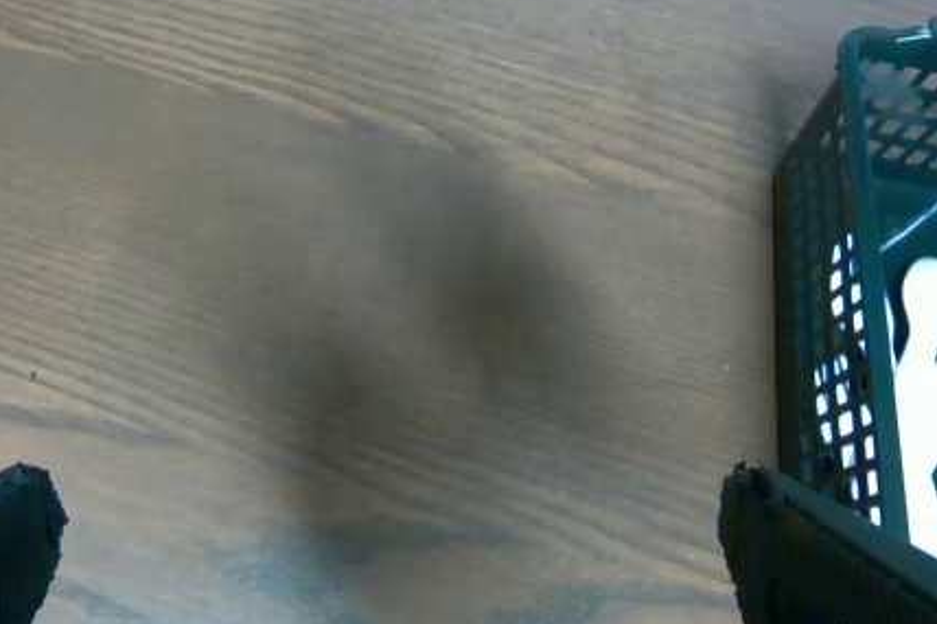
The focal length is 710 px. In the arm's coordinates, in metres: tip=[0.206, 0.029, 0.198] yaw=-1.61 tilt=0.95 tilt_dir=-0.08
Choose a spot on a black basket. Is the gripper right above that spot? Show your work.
Black basket: at (931, 165)
Where the gripper would land: (352, 589)
Offset right in the picture: about 0.292 m
Offset up in the picture: about 0.198 m
Picture right, in the arm's axes = (cos(yaw), sin(yaw)) = (cos(-1.61), sin(-1.61)) = (-0.039, -0.999)
Picture up, in the arm's axes = (-sin(yaw), cos(yaw)) = (0.999, -0.039)
Move = offset right * picture right + offset up * picture up = 0.292 * (-0.039, -0.999) + 0.198 * (0.999, -0.039) = (0.186, -0.299) m
Target = tip + move = (0.206, 0.029) + (0.186, -0.299) = (0.392, -0.270) m
Distance to move = sqrt(0.186^2 + (-0.299)^2) = 0.352 m
Lined up (within 0.02 m)? 0.352 >= 0.02, so no
